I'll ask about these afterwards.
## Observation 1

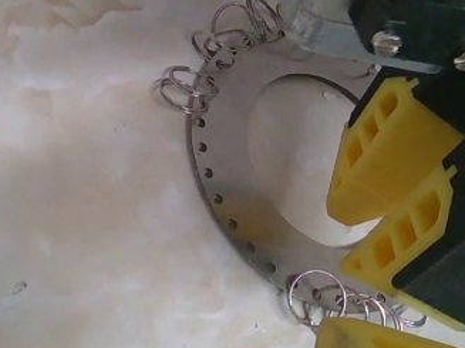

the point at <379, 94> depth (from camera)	21 centimetres
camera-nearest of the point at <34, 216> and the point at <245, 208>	The point at <34, 216>
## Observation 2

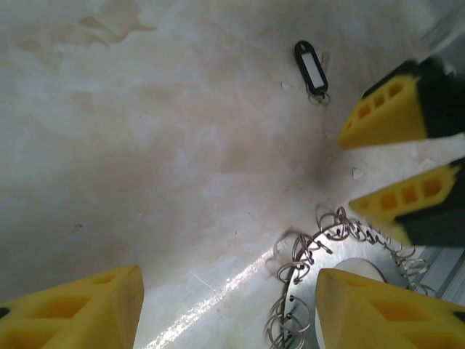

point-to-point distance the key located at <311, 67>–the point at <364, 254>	16 centimetres
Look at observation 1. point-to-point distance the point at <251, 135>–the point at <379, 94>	7 centimetres
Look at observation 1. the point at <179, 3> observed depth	26 centimetres
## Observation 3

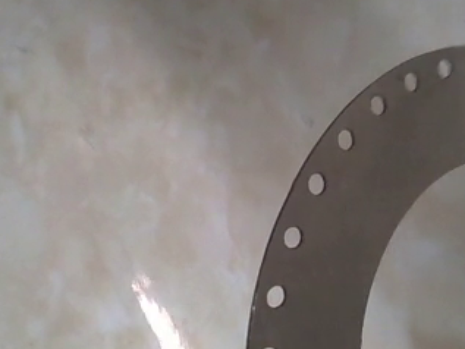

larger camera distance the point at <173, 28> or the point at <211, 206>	The point at <173, 28>
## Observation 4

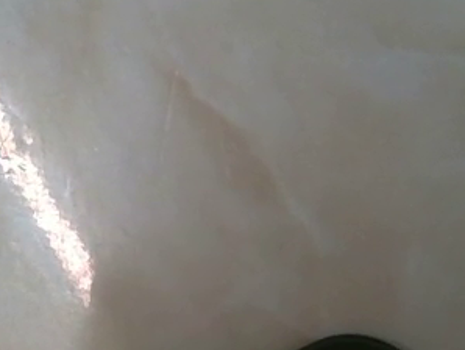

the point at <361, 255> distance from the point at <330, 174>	1 centimetre
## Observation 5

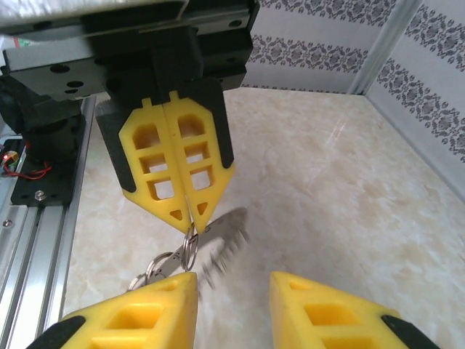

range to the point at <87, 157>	46 centimetres
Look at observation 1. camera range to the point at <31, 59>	21 centimetres
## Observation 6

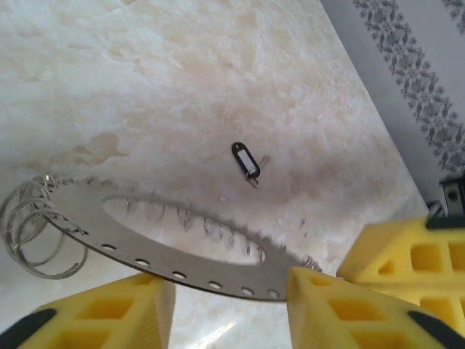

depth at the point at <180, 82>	33 centimetres
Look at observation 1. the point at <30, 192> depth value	19 centimetres
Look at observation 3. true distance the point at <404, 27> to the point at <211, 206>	11 centimetres
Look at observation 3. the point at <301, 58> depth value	25 centimetres
